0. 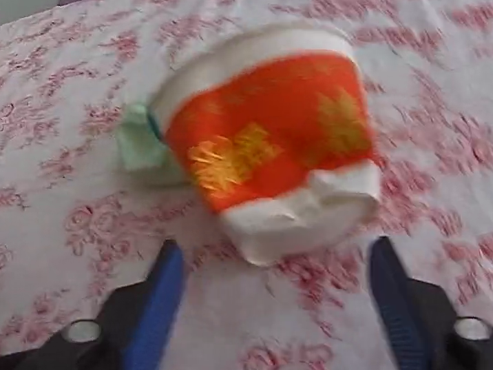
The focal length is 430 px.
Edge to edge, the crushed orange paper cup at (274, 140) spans 72 mm.
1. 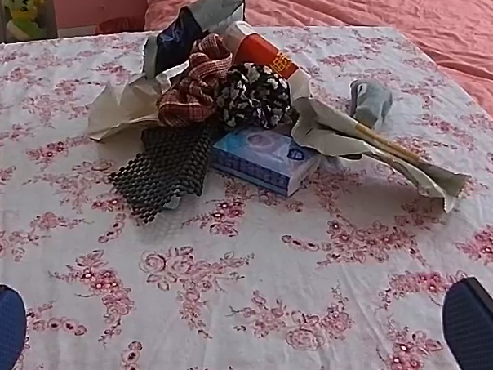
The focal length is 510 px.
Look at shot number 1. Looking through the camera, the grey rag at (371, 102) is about 429 mm away.
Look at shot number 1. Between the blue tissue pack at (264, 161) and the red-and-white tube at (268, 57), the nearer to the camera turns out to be the blue tissue pack.
